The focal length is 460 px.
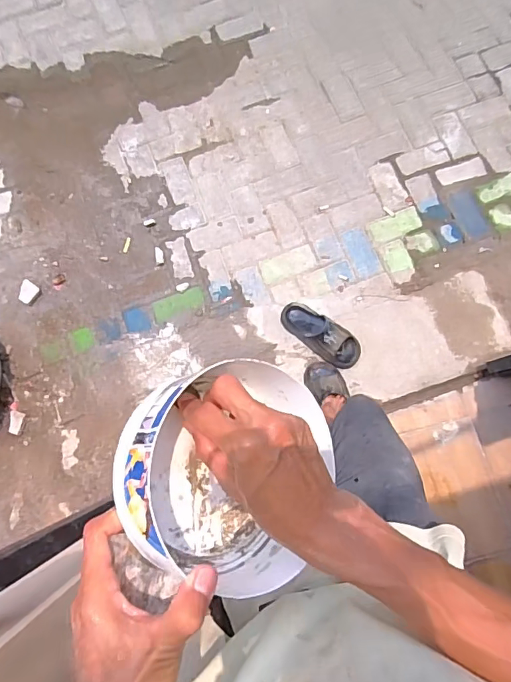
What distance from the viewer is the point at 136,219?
5.929 feet

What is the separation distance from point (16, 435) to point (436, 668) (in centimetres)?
167.0

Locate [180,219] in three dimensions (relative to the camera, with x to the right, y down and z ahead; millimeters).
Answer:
(-288, -468, 1795)

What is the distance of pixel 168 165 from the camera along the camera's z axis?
1843 millimetres

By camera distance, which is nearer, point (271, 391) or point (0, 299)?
point (271, 391)

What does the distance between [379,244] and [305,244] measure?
0.277 m

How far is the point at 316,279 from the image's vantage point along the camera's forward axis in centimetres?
173.6

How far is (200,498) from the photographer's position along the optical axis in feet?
1.340

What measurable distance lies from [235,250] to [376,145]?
70.3 centimetres

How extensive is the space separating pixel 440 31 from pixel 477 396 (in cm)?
151.1

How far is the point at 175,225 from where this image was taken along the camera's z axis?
1.791m

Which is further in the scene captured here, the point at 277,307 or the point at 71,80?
the point at 71,80

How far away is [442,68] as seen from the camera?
189.0cm

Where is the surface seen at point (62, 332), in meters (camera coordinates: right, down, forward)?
(-0.721, -0.031, 1.737)

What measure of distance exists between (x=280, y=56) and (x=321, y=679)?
6.978 ft

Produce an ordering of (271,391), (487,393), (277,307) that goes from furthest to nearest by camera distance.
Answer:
(277,307), (487,393), (271,391)

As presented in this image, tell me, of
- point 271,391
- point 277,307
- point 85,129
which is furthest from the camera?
point 85,129

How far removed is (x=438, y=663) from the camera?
0.319 meters

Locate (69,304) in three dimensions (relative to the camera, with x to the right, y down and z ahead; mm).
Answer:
(-705, -137, 1758)

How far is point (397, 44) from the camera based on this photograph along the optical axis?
1925 millimetres

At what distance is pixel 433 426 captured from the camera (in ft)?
4.876

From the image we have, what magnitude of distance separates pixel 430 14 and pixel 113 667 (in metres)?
2.405

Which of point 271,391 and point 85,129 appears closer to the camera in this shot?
point 271,391
